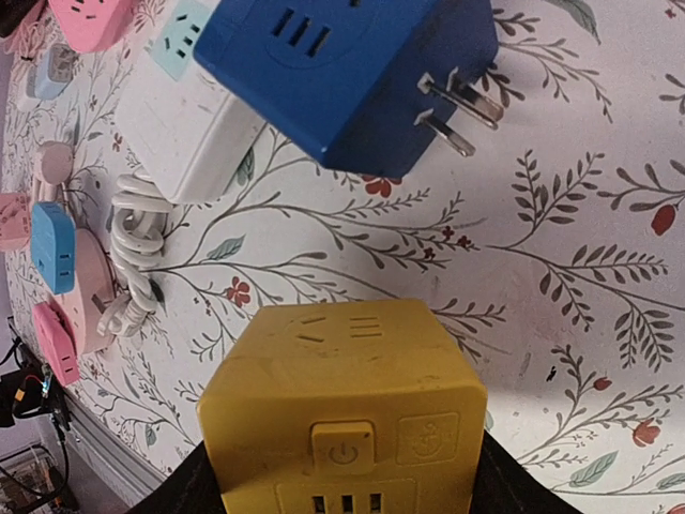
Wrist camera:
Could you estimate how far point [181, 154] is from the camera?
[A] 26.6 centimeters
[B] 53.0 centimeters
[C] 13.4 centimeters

C

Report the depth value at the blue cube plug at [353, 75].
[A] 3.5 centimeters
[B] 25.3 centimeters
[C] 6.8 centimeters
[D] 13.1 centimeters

C

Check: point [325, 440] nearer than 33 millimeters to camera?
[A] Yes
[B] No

B

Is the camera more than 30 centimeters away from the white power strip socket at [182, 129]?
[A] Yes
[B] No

B

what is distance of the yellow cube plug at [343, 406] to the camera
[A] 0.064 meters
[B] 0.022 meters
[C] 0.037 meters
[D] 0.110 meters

A

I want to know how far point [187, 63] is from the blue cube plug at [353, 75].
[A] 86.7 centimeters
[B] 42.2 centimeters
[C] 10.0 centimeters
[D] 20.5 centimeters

C

